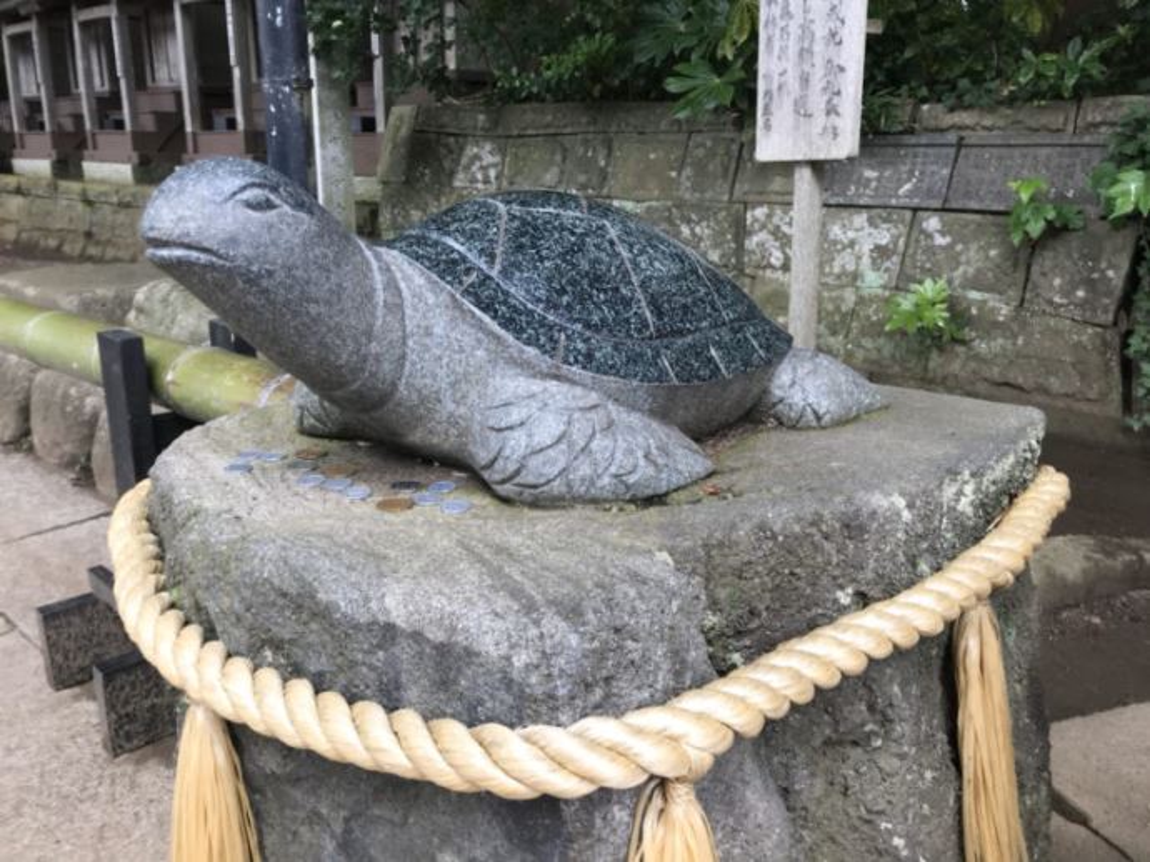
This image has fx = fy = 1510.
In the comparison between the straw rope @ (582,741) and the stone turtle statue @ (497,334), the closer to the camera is the straw rope.
